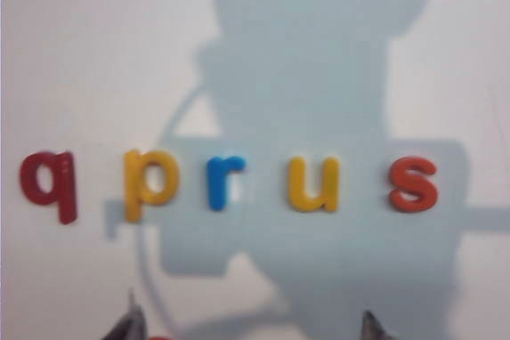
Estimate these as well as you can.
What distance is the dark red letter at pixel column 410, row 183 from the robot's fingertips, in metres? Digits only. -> 0.102
